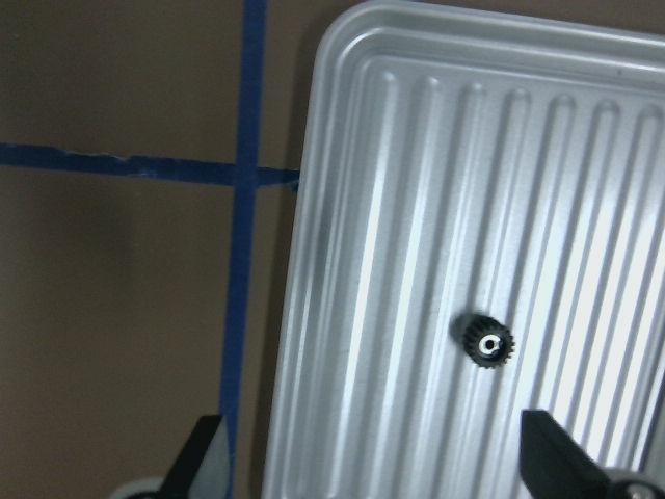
> If this photo were flipped left-to-right, on which side would the ribbed metal tray at x=483, y=163 appear, left or right?
Left.
> Scanning sideways across the image, starting from which edge, right or left, would the ribbed metal tray at x=483, y=163 turn up later?
Left.
